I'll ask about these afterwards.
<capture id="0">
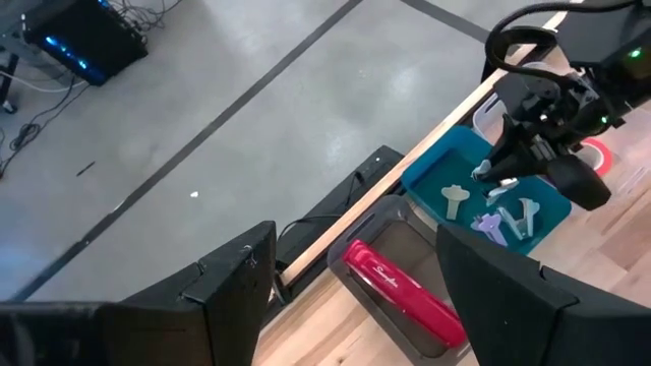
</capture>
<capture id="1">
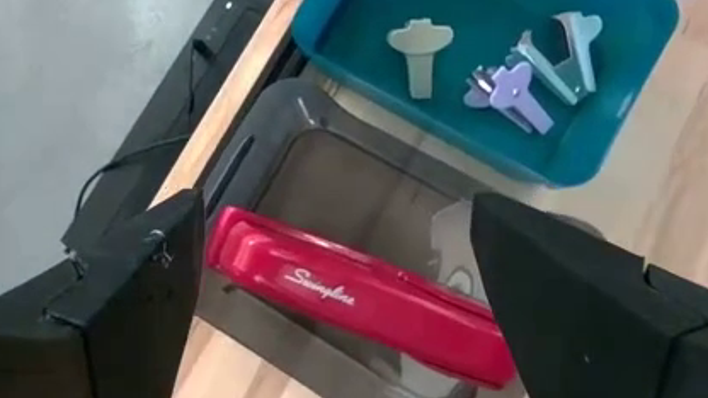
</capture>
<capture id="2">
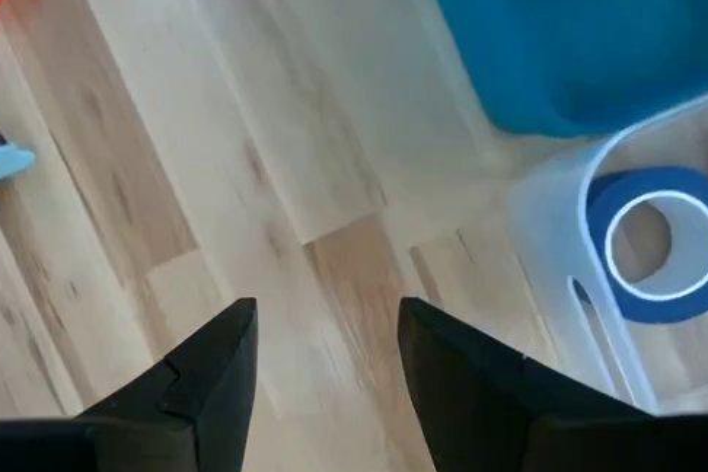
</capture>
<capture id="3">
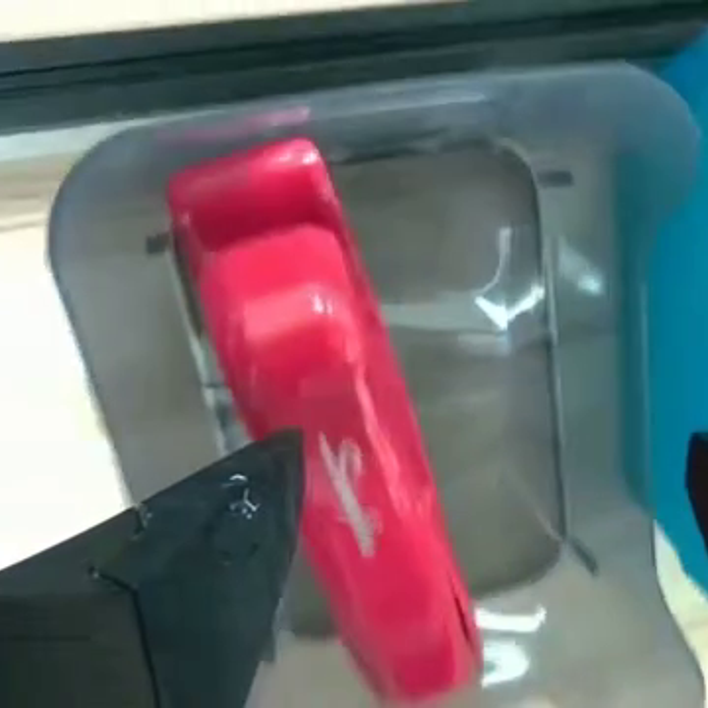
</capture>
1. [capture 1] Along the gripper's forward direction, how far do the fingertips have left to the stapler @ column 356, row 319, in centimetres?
About 12.6 centimeters, forward only.
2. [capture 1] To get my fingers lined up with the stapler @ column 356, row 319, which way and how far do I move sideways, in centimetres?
For the stapler @ column 356, row 319: 2.1 centimeters right.
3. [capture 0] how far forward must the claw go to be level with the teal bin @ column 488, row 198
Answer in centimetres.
The teal bin @ column 488, row 198 is 35.0 centimeters ahead.
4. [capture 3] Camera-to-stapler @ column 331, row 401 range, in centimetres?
It's 12.3 centimeters away.
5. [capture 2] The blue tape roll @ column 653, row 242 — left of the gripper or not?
no
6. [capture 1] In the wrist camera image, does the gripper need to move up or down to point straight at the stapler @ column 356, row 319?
Go down to aim at the stapler @ column 356, row 319.
